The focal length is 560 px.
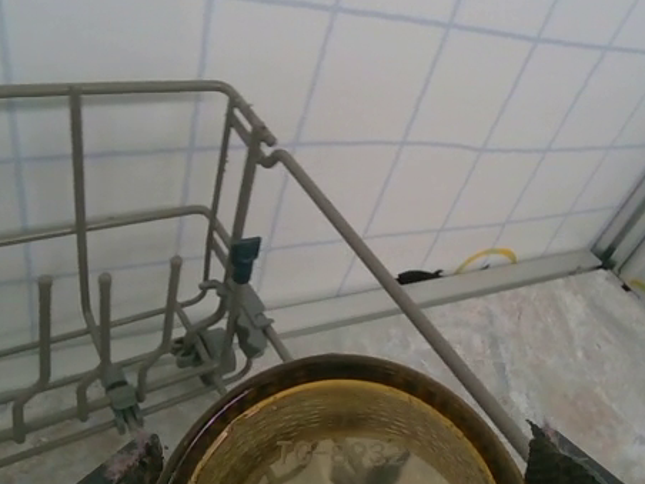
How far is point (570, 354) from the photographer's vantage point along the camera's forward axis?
412 mm

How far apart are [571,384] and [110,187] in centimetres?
32.8

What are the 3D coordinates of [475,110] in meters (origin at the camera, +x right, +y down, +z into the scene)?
(0.099, -0.084, 0.362)

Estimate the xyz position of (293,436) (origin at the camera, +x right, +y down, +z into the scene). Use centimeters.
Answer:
(-0.5, 3.4, 9.6)

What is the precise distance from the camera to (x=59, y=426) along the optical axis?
275 millimetres

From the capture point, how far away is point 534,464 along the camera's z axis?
87 mm

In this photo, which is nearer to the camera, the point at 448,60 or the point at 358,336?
the point at 448,60

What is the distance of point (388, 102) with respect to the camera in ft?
1.069

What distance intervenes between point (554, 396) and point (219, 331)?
0.237 metres

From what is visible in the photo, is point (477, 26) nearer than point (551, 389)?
Yes

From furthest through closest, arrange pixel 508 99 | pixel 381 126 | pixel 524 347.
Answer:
1. pixel 524 347
2. pixel 508 99
3. pixel 381 126

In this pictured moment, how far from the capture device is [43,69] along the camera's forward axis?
234 millimetres

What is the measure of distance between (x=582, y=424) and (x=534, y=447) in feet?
1.049

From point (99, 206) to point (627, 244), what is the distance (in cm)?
48.9

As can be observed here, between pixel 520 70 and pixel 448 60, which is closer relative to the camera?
pixel 448 60

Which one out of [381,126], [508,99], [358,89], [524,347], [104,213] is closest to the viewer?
[104,213]

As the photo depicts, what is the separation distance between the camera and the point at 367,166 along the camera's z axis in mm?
353

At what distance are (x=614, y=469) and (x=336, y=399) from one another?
32.3 cm

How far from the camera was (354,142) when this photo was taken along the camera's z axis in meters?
0.336

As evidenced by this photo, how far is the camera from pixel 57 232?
9.94 inches

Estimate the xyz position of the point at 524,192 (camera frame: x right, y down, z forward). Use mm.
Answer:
(164, -40, 450)

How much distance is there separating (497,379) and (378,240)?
12.8 cm

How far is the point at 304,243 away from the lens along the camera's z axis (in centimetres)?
37.6
